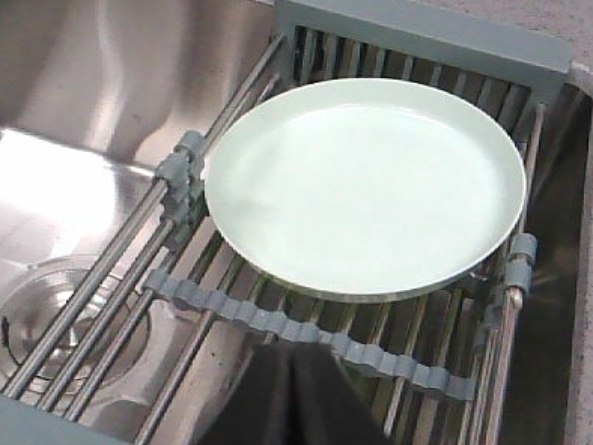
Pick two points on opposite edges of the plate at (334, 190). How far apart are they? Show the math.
True span ~ 17.1 cm
Edges: (205, 190), (526, 190)
Apparent span = 526 - 205 = 321 px
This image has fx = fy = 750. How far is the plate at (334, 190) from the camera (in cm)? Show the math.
Distance = focal length * true span / apparent span = 750 * 17.1 / 321 = 40.0 cm
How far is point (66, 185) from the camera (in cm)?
60.0
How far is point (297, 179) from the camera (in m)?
0.439
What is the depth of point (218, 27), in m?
0.511
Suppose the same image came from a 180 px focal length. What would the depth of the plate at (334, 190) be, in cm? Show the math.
Distance = focal length * true span / apparent span = 180 * 17.1 / 321 = 9.6 cm
